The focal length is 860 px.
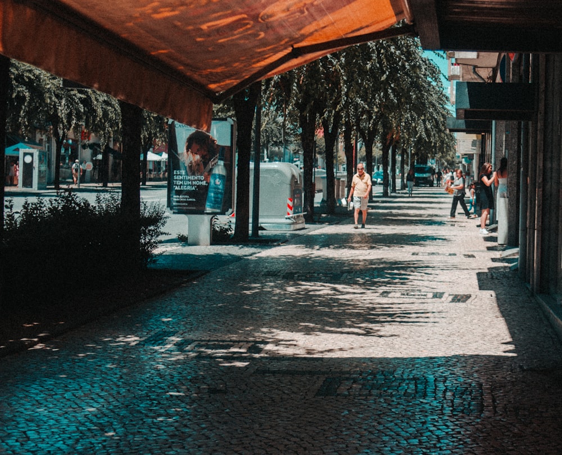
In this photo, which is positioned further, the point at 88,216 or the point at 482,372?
the point at 88,216

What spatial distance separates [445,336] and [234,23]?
3.53 m

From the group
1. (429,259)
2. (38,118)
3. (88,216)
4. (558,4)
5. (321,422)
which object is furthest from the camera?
(38,118)

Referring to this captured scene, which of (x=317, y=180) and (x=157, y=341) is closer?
(x=157, y=341)

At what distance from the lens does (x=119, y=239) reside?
1155 centimetres

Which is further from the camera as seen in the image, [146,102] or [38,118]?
[38,118]

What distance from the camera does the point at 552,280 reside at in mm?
10156

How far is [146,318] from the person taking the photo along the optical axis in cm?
923

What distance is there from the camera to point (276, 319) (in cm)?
919

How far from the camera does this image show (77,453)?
15.4ft

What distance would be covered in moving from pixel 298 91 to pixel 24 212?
1258 cm

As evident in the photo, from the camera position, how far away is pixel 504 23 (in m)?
6.93

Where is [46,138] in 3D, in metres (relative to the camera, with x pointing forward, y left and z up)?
(57.97, 15.70, 5.99)

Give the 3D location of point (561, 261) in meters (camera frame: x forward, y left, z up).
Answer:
(9.27, -3.01, -0.36)

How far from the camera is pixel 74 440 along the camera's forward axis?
493 cm

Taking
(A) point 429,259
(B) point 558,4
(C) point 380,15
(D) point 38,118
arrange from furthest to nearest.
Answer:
(D) point 38,118 > (A) point 429,259 > (C) point 380,15 > (B) point 558,4

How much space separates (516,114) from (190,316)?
17.5 feet

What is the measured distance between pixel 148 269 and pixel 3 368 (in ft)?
21.0

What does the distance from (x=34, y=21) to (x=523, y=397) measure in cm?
426

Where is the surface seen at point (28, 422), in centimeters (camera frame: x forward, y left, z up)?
(527, 154, -119)

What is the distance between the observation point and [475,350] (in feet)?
25.0

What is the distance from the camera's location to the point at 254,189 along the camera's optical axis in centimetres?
2062

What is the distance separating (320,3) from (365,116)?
24.9 metres
